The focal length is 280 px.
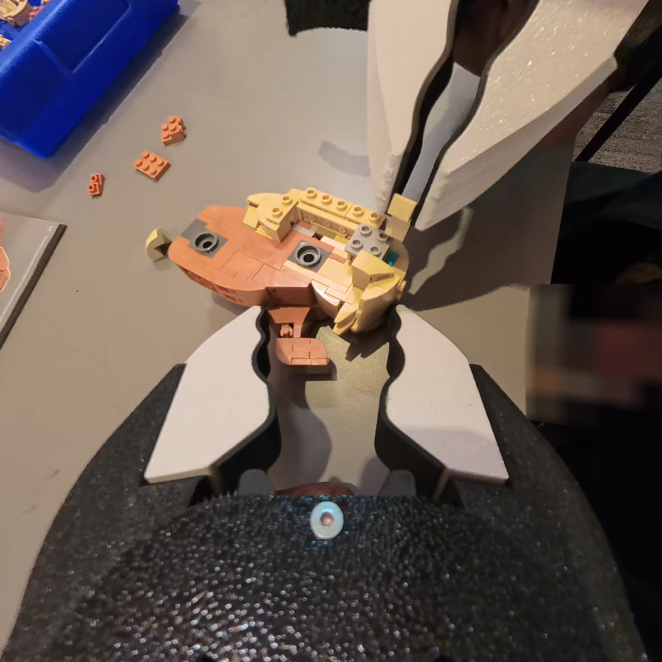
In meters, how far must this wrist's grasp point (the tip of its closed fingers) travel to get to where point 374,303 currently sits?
0.034

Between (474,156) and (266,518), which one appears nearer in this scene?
(266,518)

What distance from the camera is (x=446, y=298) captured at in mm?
149

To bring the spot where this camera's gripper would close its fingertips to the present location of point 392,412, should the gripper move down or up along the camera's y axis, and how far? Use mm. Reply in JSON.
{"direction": "down", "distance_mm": 32}

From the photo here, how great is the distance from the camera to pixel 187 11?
24.8 centimetres

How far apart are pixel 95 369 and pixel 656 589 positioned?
0.328 m

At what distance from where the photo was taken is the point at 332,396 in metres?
0.144

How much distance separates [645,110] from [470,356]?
5.430ft

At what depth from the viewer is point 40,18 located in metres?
0.181

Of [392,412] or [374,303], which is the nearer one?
[392,412]

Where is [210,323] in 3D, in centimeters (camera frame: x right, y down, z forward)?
(-7.1, -0.5, 16.5)

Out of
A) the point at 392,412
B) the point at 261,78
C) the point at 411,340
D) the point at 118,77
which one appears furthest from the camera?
the point at 118,77

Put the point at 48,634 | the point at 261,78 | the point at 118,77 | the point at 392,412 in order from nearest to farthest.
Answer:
the point at 48,634
the point at 392,412
the point at 261,78
the point at 118,77

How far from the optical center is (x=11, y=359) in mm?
178

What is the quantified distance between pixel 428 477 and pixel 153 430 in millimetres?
67

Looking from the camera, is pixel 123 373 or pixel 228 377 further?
pixel 123 373

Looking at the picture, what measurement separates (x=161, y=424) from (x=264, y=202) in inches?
4.12

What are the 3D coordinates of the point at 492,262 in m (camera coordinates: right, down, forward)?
(0.087, -0.037, 0.150)

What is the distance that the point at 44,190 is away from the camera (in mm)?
214

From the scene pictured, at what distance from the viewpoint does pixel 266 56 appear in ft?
0.715

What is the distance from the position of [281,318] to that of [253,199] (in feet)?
0.192

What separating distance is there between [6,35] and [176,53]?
0.204 metres

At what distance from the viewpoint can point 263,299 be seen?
0.131 m

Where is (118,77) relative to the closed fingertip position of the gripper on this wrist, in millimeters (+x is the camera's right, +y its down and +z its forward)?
(-181, -206, 95)

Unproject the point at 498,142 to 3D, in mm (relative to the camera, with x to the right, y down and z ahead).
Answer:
(46, -52, 77)

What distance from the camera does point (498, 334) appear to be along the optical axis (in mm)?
140

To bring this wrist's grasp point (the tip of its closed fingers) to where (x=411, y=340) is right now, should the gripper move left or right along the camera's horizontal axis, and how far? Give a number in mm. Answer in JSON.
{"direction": "right", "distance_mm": 30}
